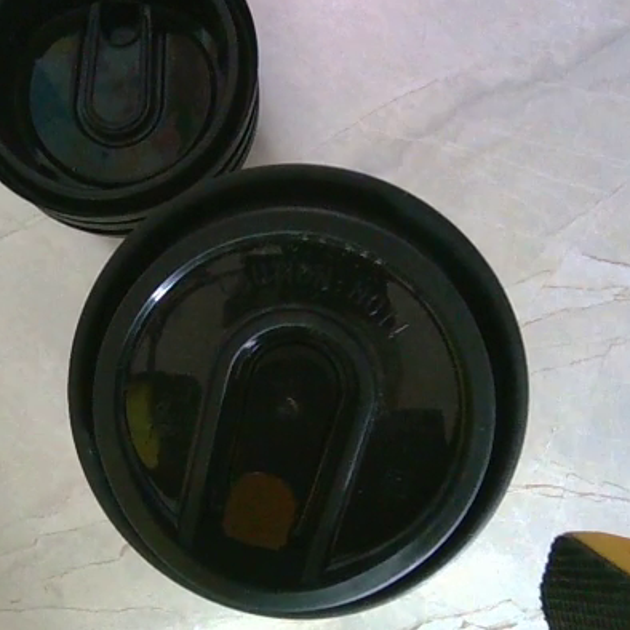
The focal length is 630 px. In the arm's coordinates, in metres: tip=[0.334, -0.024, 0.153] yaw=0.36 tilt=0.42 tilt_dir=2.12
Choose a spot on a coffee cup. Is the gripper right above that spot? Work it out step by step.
Coffee cup: pixel (293, 390)
Going straight down, the gripper lands at: (255, 517)
Error right in the picture ≈ 0.007 m
Error up in the picture ≈ 0.024 m
Picture right, in the arm's axes = (cos(yaw), sin(yaw)) = (cos(0.36), sin(0.36)) = (0.936, 0.352)
Picture up, in the arm's axes = (-sin(yaw), cos(yaw)) = (-0.352, 0.936)
Move = error right × picture right + error up × picture up = 0.007 × (0.936, 0.352) + 0.024 × (-0.352, 0.936) = (-0.002, 0.025) m
New position = tip + move = (0.334, -0.024) + (-0.002, 0.025) = (0.332, 0.001) m
Length of the move = √((-0.002)² + 0.025²) = 0.025 m
Lined up (within 0.02 m)? 0.025 ≥ 0.02, so no
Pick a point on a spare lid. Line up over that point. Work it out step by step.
Spare lid: pixel (107, 77)
Going straight down, the gripper lands at: (255, 517)
Error right in the picture ≈ -0.051 m
Error up in the picture ≈ 0.111 m
Picture right, in the arm's axes = (cos(yaw), sin(yaw)) = (cos(0.36), sin(0.36)) = (0.936, 0.352)
Picture up, in the arm's axes = (-sin(yaw), cos(yaw)) = (-0.352, 0.936)
Move = error right × picture right + error up × picture up = -0.051 × (0.936, 0.352) + 0.111 × (-0.352, 0.936) = (-0.087, 0.086) m
New position = tip + move = (0.334, -0.024) + (-0.087, 0.086) = (0.247, 0.062) m
Length of the move = √((-0.087)² + 0.086²) = 0.122 m
Lined up before moving (within 0.02 m)? 0.122 ≥ 0.02, so no
